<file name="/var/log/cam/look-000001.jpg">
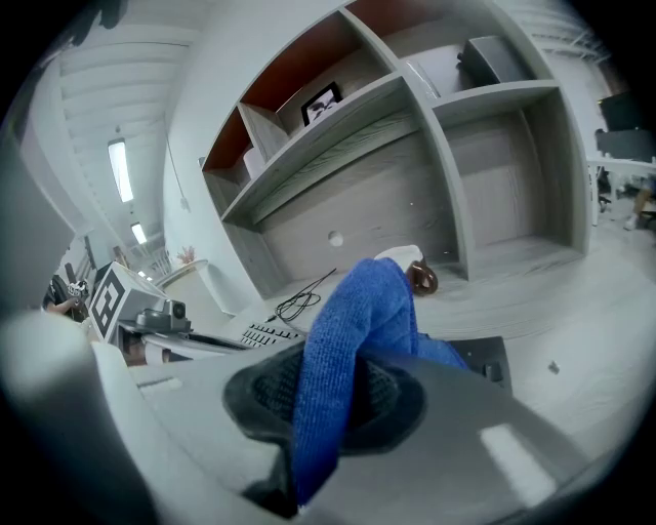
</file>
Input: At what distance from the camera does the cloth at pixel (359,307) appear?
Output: 3.3 inches.
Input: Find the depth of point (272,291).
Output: 23.4 inches.
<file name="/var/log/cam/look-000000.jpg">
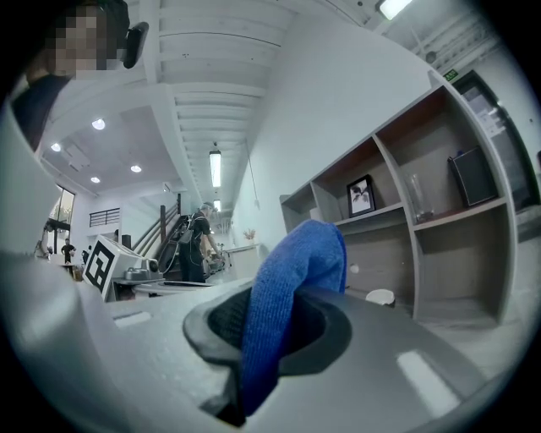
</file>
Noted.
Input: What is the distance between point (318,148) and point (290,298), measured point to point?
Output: 31.7 inches.
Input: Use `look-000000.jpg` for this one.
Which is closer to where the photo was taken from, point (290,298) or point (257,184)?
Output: Point (290,298).
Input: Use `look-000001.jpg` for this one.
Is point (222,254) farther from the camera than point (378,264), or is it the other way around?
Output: Point (222,254).
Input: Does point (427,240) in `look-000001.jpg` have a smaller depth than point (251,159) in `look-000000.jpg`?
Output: Yes.
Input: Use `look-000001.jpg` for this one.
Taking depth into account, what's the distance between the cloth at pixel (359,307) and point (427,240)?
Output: 13.4 inches.
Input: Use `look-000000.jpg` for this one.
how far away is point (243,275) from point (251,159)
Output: 66.4 inches.
